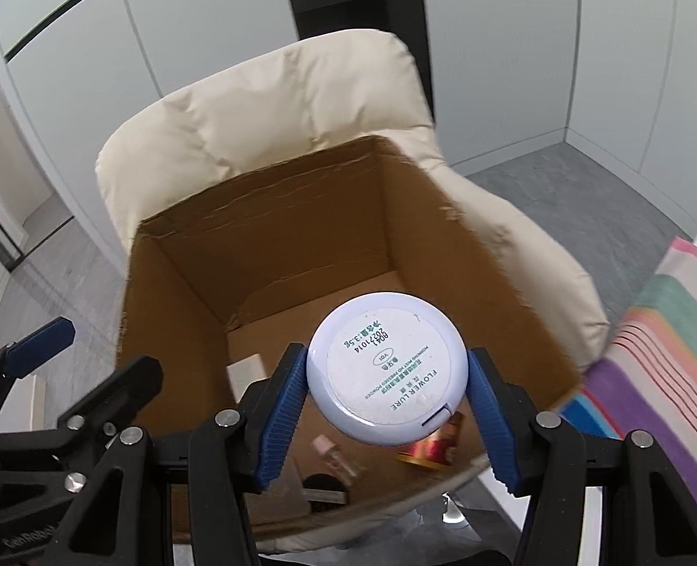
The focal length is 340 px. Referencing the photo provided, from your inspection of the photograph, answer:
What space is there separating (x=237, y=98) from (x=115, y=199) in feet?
0.75

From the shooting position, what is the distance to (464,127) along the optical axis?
107.2cm

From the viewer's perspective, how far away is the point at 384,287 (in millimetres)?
472

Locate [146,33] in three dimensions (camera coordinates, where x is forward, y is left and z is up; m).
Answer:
(0.535, 0.503, 0.572)

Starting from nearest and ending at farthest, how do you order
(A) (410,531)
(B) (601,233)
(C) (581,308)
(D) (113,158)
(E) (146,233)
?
(C) (581,308)
(E) (146,233)
(D) (113,158)
(A) (410,531)
(B) (601,233)

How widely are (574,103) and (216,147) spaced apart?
1.50 m

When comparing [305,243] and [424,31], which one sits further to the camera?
[424,31]

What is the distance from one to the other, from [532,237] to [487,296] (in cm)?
15.9

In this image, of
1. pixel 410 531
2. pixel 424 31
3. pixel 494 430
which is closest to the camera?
pixel 494 430

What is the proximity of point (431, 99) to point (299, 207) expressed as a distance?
83.1cm

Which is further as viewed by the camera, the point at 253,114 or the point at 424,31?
the point at 424,31

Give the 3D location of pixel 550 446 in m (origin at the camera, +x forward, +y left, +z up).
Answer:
(0.063, -0.046, -0.039)

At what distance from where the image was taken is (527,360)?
197 millimetres

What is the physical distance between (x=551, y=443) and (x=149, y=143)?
525 millimetres

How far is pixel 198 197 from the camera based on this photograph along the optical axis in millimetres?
317

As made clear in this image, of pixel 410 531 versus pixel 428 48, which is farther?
pixel 428 48

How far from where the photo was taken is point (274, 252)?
0.41m

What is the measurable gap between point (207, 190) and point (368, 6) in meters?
0.75

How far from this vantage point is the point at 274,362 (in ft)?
1.41

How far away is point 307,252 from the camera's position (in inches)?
16.71

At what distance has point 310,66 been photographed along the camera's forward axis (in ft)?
1.41

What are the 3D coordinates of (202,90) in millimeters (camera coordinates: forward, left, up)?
(411, 225, 277)

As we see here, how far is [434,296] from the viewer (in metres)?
0.35
